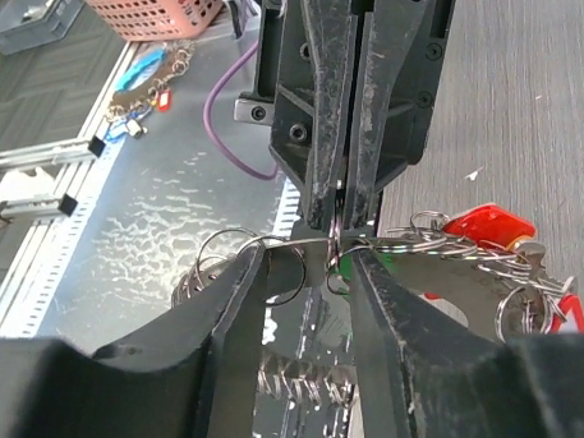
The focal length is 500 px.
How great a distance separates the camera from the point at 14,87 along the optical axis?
311.9 cm

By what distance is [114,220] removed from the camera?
75.2 cm

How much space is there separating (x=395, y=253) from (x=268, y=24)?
0.330 ft

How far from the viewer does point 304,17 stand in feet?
0.49

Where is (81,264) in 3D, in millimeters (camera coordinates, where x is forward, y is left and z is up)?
(733, 301, -65)

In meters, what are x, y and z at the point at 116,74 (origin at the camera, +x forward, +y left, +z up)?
(0.969, 0.337, 0.279)

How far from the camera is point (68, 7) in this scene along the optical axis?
3.27 metres

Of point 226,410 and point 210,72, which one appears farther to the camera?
point 210,72

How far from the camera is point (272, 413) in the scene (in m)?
0.50

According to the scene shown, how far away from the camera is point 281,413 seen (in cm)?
49.5

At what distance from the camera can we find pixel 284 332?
536mm

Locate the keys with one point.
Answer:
(488, 229)

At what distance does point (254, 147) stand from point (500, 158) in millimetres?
328

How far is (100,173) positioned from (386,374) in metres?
0.83

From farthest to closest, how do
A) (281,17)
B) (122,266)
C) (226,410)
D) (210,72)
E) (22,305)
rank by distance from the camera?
(210,72) > (22,305) > (122,266) > (281,17) > (226,410)

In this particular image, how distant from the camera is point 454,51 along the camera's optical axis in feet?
2.08

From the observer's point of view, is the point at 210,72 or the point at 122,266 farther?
the point at 210,72

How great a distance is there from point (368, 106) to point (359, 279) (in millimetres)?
49
